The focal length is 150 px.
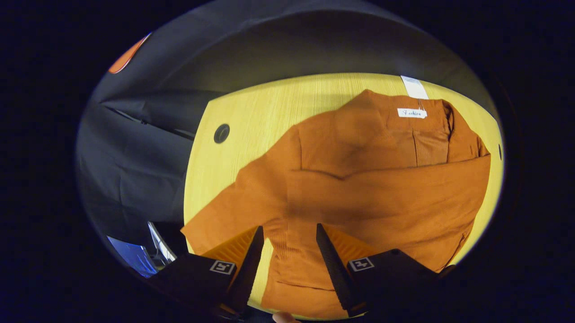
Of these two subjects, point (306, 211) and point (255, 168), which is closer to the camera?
point (306, 211)

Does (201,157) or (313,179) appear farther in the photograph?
(201,157)

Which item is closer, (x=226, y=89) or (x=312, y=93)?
(x=312, y=93)

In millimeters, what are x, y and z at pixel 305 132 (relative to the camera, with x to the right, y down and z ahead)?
(26, -58, 218)

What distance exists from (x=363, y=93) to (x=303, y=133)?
0.126 metres

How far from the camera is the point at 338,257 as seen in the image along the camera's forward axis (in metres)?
0.079

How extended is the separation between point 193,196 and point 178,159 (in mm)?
341

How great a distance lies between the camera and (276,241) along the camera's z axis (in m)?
0.194

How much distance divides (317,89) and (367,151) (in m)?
0.171

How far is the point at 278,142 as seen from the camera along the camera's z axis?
23.5cm

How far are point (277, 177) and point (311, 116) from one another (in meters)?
0.124

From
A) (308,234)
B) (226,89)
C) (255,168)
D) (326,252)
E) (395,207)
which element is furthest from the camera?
(226,89)

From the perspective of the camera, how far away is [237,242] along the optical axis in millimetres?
102

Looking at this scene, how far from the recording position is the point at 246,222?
224mm

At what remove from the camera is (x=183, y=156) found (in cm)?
51.9

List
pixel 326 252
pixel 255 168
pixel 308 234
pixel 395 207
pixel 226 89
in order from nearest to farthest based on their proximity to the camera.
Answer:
pixel 326 252 < pixel 395 207 < pixel 308 234 < pixel 255 168 < pixel 226 89

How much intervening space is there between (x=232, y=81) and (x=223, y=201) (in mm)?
312

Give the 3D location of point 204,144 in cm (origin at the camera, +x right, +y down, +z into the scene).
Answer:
(-22.4, -6.3, 33.4)

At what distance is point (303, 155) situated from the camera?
8.37 inches

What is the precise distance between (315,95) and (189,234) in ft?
1.664

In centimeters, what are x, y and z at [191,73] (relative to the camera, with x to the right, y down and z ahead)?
(-21.7, -23.1, 19.9)

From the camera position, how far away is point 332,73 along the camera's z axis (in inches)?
9.26

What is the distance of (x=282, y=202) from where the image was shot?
206mm
